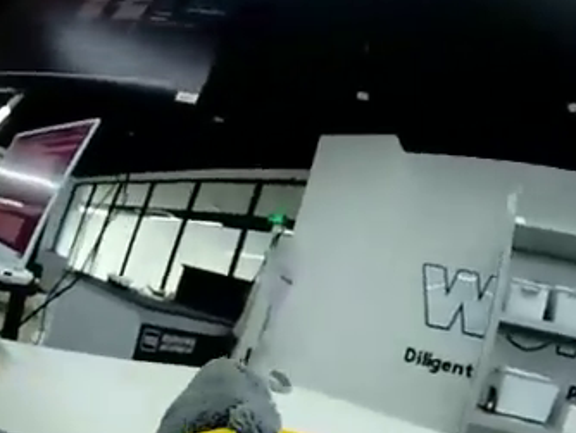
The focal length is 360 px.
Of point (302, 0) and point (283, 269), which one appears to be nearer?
point (302, 0)

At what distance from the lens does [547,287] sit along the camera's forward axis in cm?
174.9

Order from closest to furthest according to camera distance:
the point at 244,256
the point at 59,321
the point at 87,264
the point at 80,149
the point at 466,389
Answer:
the point at 80,149
the point at 466,389
the point at 59,321
the point at 244,256
the point at 87,264

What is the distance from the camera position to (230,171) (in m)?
4.521

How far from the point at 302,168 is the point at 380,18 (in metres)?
2.151

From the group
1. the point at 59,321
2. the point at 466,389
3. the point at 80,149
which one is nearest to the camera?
the point at 80,149

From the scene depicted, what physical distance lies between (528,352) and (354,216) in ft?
5.614

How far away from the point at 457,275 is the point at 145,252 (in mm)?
4085

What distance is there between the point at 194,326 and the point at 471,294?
2.004 meters

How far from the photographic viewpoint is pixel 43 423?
263 mm

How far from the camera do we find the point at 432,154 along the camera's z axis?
289.1 centimetres

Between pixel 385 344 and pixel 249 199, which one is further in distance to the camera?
pixel 249 199

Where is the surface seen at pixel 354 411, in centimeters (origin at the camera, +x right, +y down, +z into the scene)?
(17.9, 48.3, 81.6)

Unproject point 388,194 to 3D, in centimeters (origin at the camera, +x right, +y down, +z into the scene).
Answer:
(81.6, -19.2, 288.1)

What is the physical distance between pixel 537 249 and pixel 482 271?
46.1 centimetres

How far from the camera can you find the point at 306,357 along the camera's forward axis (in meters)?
2.607

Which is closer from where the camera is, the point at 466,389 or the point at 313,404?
the point at 313,404

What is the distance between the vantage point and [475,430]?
1.837m

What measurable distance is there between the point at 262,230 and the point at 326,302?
5.142 ft

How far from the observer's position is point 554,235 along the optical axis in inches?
70.29

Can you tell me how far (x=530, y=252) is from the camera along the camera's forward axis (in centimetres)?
221.5

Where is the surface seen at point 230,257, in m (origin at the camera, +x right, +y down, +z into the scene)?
(-0.664, 0.476, 4.161)

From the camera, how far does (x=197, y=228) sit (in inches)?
180.61
